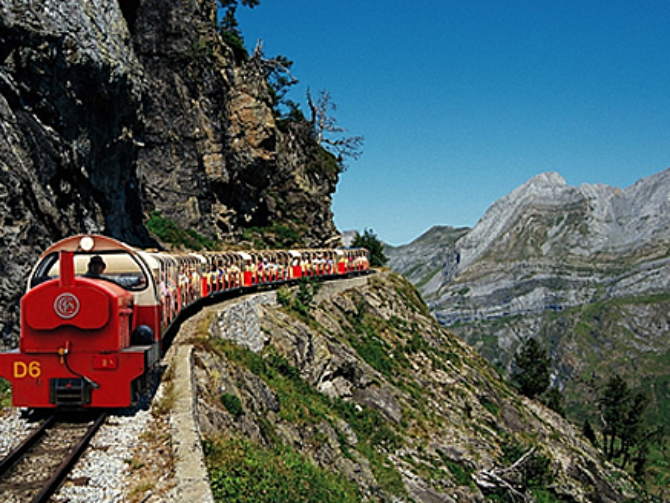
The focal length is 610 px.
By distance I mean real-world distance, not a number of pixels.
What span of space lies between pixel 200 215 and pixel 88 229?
82.2ft

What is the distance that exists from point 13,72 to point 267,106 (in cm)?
3740

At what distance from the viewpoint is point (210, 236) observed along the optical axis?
168 feet

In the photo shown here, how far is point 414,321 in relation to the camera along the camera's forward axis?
43946mm

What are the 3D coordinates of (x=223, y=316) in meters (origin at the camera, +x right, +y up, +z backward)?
(-3.84, -2.24, -20.98)

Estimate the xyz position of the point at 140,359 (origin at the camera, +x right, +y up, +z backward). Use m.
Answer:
(-3.63, -2.02, -11.37)

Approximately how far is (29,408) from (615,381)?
228 feet

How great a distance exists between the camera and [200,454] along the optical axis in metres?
9.36

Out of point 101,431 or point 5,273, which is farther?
point 5,273

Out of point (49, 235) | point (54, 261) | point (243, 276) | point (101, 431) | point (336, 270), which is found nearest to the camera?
point (101, 431)

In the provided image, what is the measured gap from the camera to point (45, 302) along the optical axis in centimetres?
1111

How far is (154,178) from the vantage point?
48556mm

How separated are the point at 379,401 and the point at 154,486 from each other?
62.1 ft

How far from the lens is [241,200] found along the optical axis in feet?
182

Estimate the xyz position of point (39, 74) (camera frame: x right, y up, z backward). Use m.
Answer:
(-10.70, 6.40, -22.09)

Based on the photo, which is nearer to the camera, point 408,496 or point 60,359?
point 60,359

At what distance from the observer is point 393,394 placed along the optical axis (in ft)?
92.1

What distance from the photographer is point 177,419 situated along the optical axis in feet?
35.7

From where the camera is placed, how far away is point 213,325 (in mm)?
19870

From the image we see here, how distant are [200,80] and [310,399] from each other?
124ft

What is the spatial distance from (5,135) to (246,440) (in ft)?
39.2

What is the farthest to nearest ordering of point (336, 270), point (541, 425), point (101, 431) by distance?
point (336, 270) > point (541, 425) > point (101, 431)

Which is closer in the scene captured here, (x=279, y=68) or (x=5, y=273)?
(x=5, y=273)
